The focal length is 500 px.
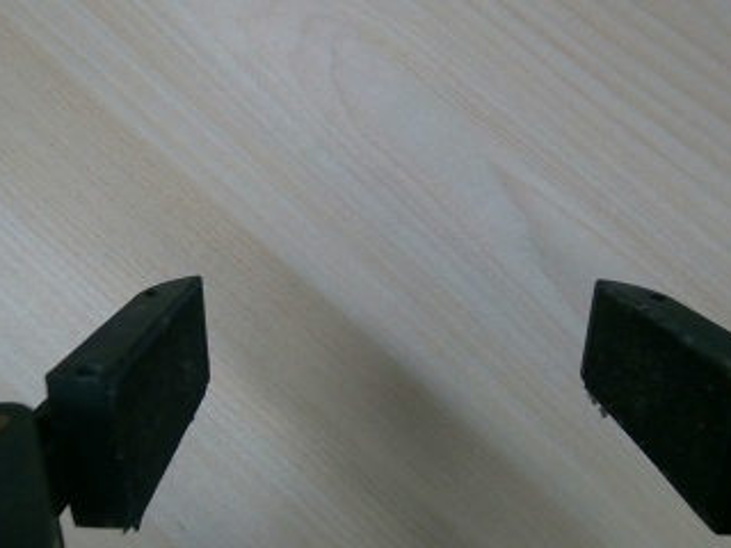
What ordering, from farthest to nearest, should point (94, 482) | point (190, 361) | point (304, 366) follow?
point (304, 366), point (190, 361), point (94, 482)

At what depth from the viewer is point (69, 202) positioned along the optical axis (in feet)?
0.504

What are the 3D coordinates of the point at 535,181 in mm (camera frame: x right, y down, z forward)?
(56, -30, 164)

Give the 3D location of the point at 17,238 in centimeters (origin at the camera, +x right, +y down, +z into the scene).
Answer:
(-10.8, -1.1, 15.0)

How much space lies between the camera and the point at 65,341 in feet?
0.479

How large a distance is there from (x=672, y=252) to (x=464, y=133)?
77 millimetres

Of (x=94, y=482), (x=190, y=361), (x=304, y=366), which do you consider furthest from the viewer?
(x=304, y=366)

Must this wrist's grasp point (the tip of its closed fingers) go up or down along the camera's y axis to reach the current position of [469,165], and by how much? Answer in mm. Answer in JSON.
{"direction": "up", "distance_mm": 42}

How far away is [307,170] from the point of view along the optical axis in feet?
0.525

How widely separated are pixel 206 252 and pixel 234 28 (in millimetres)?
78

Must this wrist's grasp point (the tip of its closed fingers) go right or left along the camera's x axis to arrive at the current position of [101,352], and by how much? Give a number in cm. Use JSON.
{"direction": "left", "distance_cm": 4.2}

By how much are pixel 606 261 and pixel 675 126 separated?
55 mm

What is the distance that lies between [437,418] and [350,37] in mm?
129

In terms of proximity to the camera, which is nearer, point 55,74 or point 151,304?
point 151,304

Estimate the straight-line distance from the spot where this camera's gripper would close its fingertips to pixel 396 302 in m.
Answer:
0.042

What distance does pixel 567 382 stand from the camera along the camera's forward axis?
153 millimetres

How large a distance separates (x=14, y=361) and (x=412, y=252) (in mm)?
125

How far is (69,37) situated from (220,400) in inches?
5.18

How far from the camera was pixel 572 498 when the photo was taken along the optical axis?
14.7 centimetres

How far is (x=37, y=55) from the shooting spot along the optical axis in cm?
16.1

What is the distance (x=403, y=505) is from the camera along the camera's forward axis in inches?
5.67

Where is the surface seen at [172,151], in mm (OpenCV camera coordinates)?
(-62, -40, 158)

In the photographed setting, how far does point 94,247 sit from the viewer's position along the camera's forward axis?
0.497 ft

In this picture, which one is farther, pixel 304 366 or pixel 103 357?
pixel 304 366

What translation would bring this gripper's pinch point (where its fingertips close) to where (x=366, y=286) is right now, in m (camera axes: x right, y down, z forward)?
(-0.005, -0.003, 0.042)

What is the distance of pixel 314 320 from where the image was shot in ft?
0.498
